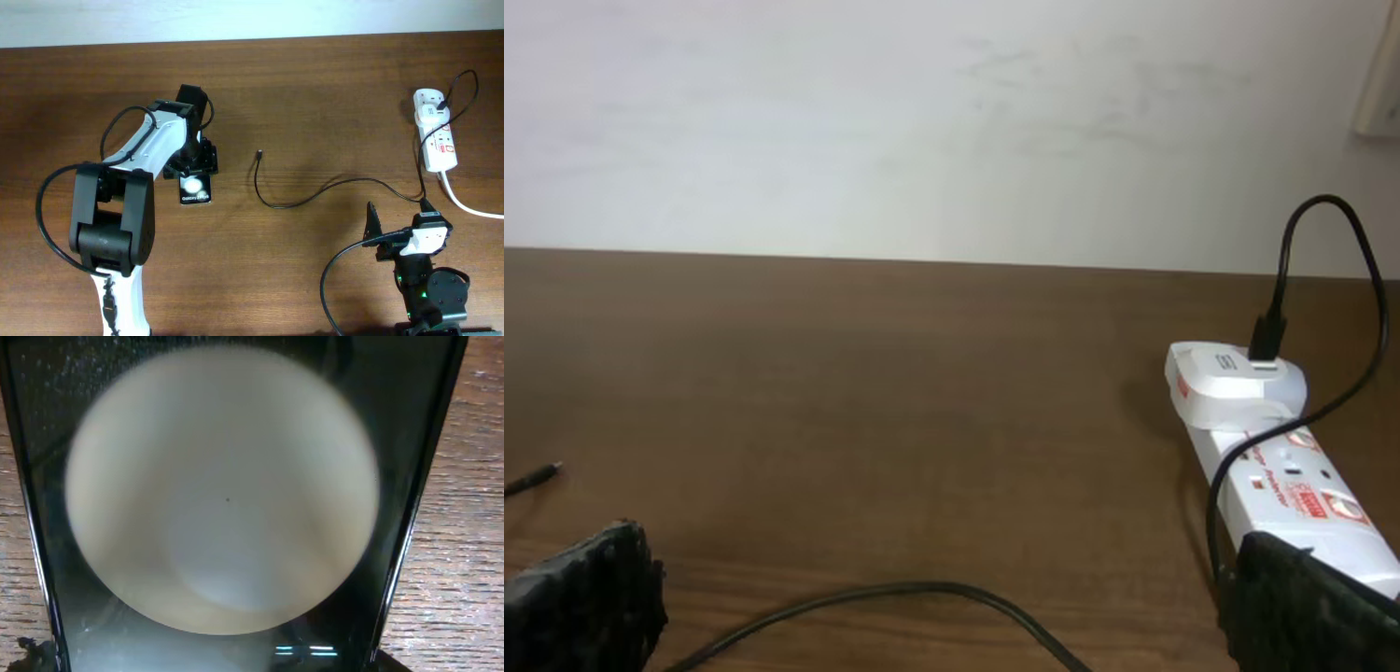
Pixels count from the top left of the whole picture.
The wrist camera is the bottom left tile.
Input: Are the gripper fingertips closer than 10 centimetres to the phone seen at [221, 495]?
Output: yes
